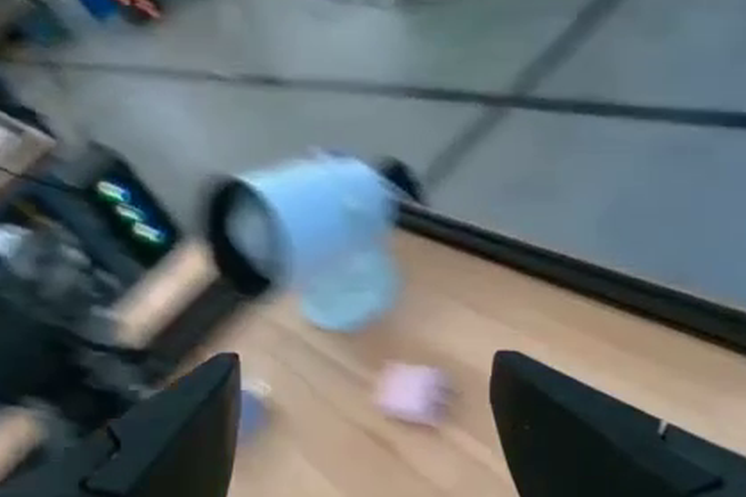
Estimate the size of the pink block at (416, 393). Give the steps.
Real size ≈ 5.4 cm
Endpoints: (377, 387), (446, 399)
Apparent size = sqrt((446 - 377)^2 + (399 - 387)^2) = 70 px
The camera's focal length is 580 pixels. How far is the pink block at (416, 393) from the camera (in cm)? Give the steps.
Depth = focal length * real size / apparent size = 580 * 5.4 / 70 = 44.7 cm
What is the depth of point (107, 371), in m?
0.61
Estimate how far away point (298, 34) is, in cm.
388.7
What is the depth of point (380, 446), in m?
0.46
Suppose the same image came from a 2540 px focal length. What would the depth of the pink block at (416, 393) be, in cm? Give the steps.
Depth = focal length * real size / apparent size = 2540 * 5.4 / 70 = 195.9 cm
